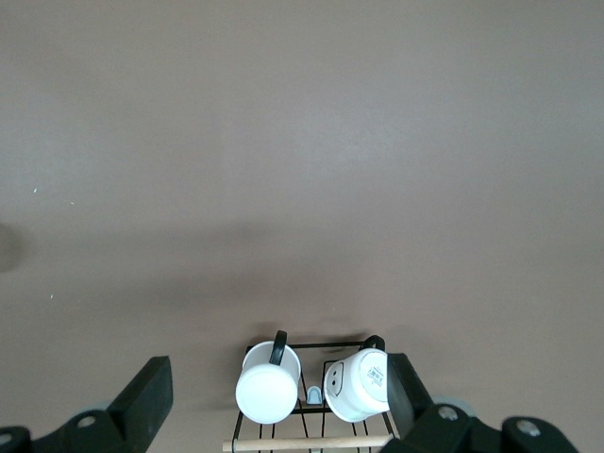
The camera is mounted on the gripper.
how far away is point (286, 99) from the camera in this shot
59.3 cm.
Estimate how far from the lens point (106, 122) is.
59.5 cm.
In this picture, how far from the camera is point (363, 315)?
65.0 cm.
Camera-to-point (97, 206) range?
61.6 cm.
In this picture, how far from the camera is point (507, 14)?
57.6 cm.
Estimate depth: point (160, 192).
61.4 cm.
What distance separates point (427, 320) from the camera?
65.3 cm.
